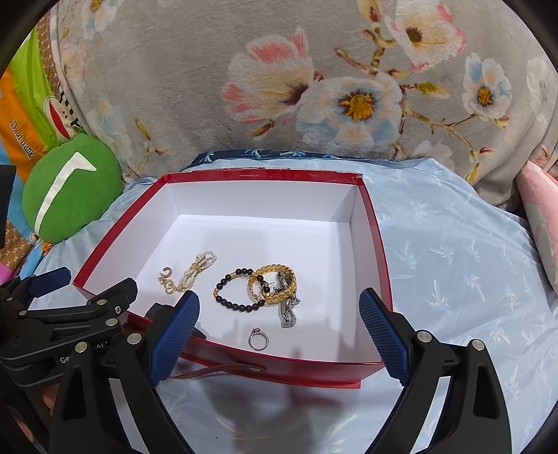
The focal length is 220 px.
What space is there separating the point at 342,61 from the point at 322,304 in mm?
385

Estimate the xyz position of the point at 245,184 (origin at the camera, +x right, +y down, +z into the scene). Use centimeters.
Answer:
(-5.4, -7.7, 32.2)

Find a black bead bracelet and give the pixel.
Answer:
(237,290)

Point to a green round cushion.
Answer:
[68,189]

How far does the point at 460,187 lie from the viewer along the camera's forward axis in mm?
347

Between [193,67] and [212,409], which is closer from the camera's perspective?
[212,409]

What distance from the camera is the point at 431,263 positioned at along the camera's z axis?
0.885 ft

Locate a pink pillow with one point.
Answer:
(541,224)

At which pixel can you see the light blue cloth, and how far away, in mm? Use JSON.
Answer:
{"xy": [453, 262], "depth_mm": 265}

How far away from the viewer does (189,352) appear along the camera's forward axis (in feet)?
0.58

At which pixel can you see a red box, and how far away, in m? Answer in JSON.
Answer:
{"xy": [265, 175], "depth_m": 0.307}

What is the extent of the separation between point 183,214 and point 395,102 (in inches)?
18.35

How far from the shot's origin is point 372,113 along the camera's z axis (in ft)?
1.13

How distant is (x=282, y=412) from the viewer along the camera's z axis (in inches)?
5.93

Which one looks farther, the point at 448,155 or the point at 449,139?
the point at 448,155

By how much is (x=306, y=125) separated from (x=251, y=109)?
0.374ft

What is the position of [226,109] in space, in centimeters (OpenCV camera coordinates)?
(-10.8, -24.9, 37.1)

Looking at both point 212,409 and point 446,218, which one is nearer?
point 212,409

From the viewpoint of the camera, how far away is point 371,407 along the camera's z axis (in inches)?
5.65

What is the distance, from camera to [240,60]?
28.4 centimetres

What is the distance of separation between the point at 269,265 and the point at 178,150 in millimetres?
377

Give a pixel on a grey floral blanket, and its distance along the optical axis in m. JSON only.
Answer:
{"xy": [279, 70], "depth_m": 0.299}

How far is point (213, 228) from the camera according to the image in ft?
1.15
